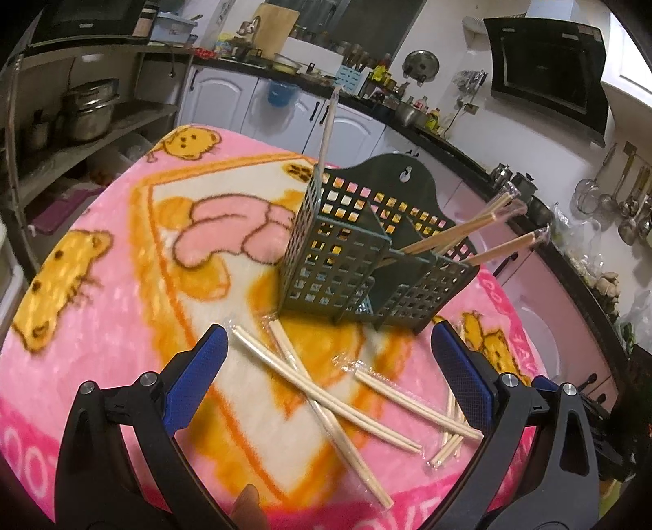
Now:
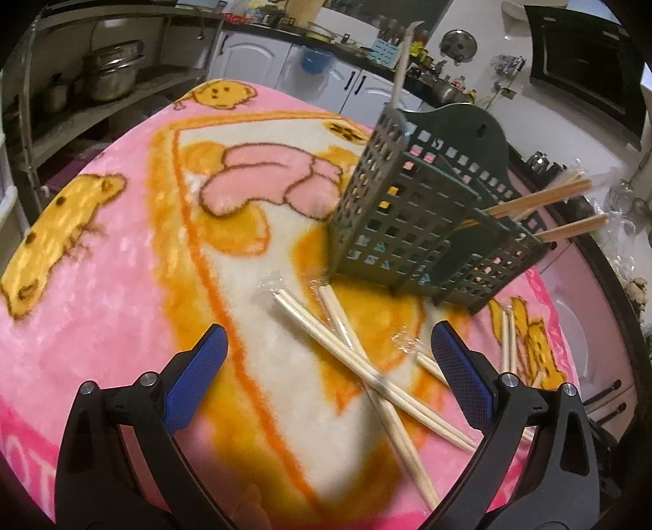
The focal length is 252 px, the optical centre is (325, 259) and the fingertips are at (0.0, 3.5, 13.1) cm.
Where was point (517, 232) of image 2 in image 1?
[439, 262]
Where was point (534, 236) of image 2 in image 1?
[461, 262]
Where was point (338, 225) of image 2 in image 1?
[284, 269]
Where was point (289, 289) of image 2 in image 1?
[244, 325]
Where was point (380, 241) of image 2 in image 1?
[313, 283]
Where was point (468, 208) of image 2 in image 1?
[384, 250]
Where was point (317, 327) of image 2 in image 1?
[267, 354]
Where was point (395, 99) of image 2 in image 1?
[322, 158]
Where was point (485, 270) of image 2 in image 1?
[416, 296]
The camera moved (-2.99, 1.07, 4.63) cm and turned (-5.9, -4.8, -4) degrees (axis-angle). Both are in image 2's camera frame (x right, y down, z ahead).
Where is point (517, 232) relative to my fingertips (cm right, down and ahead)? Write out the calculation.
In image 1: (439, 262)
Lens distortion: too large to triangulate
Depth by eye: about 15.1 cm
Right of the camera: about 14.7 cm
Down from the camera: about -2.1 cm
From the fingertips = (right, down, depth) - fingertips = (14.7, -2.1, 15.1) - (0.0, 3.5, 13.1) = (14.7, -5.6, 2.0) cm
Between the fingers? no
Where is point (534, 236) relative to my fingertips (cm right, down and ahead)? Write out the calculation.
In image 1: (461, 262)
Lens distortion: too large to triangulate
Depth by eye: about 15.7 cm
Right of the camera: about 17.7 cm
Down from the camera: about -2.0 cm
From the fingertips = (right, down, depth) - fingertips = (17.7, -2.0, 15.7) - (0.0, 3.5, 13.1) = (17.7, -5.5, 2.6) cm
Between the fingers? no
